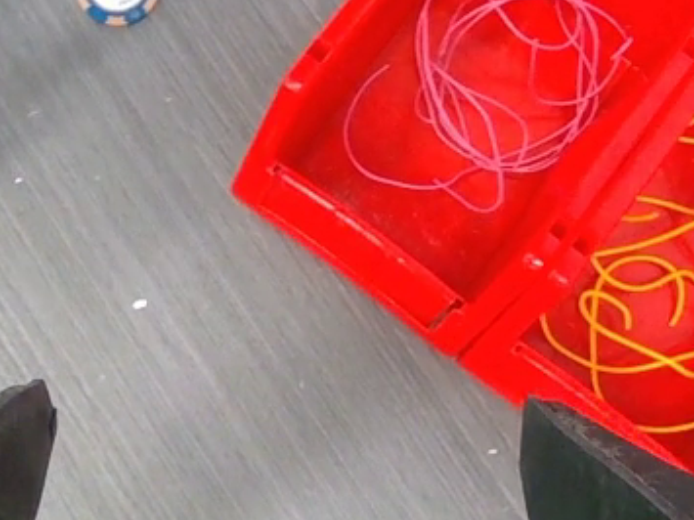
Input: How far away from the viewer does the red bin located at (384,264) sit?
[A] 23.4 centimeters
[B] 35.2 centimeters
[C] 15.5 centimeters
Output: B
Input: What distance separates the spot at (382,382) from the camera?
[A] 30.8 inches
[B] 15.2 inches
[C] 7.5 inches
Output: B
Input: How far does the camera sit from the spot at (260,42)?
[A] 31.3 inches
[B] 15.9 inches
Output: B
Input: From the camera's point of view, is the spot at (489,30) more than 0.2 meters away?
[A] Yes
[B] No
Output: A
